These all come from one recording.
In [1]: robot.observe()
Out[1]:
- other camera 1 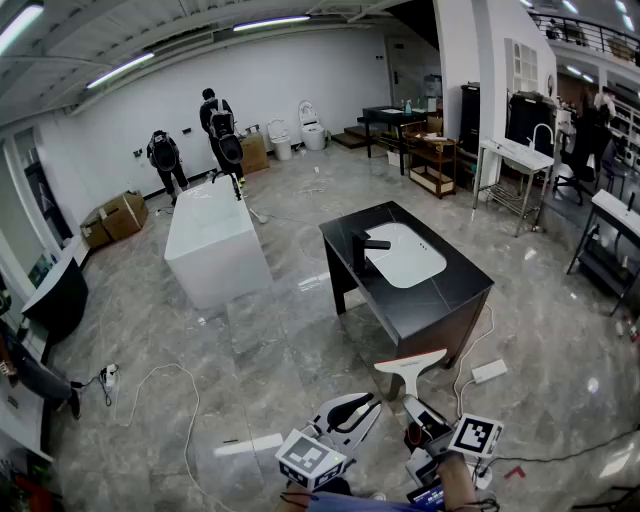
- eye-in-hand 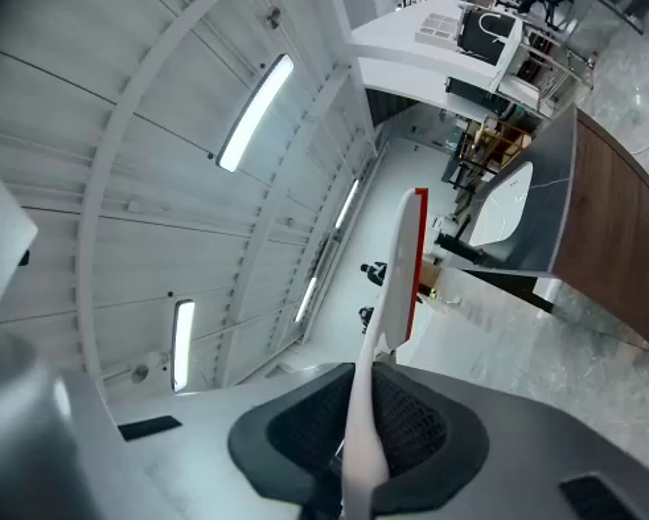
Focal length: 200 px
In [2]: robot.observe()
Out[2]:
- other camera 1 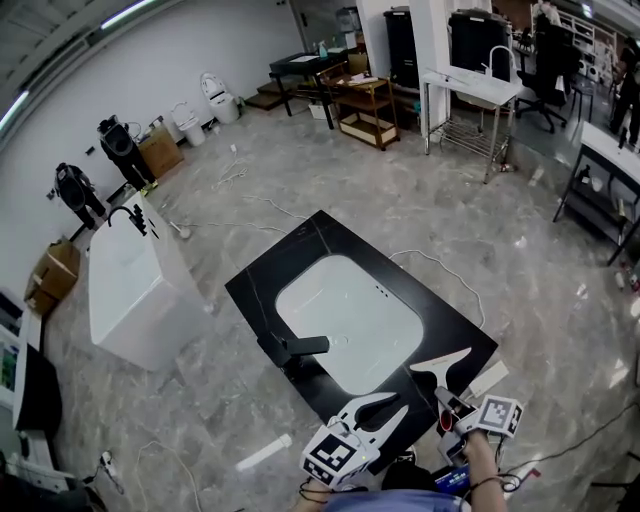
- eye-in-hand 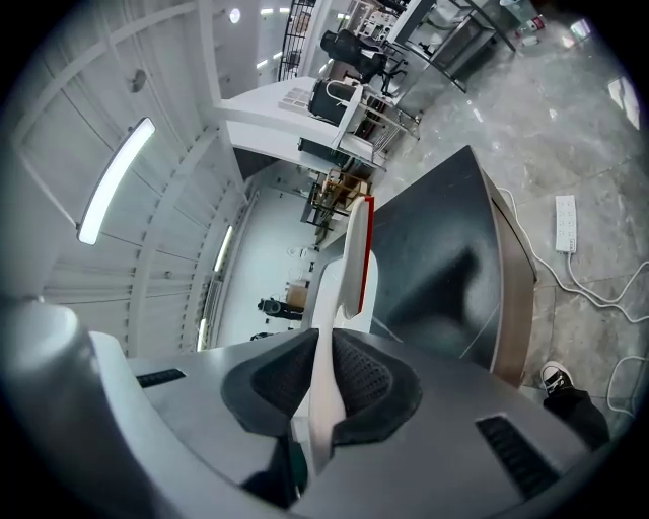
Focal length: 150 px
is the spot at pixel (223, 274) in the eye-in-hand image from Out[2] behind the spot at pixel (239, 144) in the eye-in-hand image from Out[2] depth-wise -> Yep.
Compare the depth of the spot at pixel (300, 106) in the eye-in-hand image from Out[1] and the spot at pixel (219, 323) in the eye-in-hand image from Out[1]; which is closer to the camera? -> The spot at pixel (300, 106) in the eye-in-hand image from Out[1].
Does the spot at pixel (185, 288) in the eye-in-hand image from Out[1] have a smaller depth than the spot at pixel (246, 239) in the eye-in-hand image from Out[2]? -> Yep.
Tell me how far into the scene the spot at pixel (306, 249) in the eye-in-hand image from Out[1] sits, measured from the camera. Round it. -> 15 ft.
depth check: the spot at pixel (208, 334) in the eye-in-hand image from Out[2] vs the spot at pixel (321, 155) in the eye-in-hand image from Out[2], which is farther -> The spot at pixel (208, 334) in the eye-in-hand image from Out[2].
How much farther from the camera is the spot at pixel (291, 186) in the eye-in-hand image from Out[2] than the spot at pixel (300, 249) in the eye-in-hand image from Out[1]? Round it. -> 2 ft.
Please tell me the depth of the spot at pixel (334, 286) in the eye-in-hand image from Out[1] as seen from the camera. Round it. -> 18 ft.
